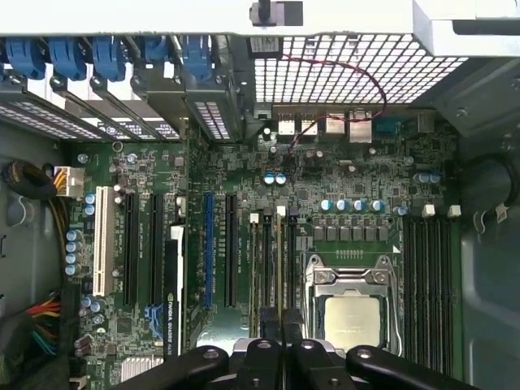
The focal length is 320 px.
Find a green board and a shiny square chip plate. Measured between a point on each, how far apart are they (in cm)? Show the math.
Green board: at (244, 174), depth ≈ 26.6 cm
Shiny square chip plate: at (351, 319), depth ≈ 25.1 cm
Gap across the image ≈ 14.2 cm
Depth gap = 26.6 - 25.1 = 1.5 cm
Straight-line distance = √(gap across the image² + depth gap²) = √(14.2² + 1.5²) = 14.3 cm
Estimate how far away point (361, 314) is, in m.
0.251
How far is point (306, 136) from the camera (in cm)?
25.6
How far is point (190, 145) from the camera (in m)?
0.196
